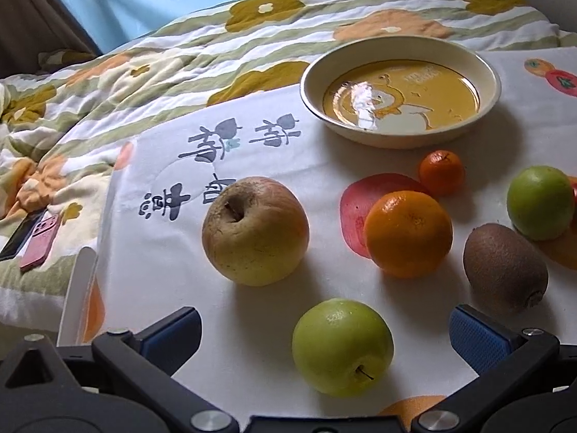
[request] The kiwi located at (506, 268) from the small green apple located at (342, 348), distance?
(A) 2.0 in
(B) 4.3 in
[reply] (B)
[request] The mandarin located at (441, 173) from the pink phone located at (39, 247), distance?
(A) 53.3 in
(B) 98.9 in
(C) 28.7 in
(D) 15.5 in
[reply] (C)
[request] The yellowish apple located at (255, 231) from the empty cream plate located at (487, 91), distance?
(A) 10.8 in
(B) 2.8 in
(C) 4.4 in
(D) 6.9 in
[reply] (A)
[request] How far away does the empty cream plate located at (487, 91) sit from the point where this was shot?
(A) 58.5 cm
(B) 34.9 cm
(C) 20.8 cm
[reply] (B)
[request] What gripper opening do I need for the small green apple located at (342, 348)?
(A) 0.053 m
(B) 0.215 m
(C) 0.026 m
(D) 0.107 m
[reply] (A)
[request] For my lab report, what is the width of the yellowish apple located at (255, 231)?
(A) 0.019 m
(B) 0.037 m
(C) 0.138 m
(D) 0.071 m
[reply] (D)
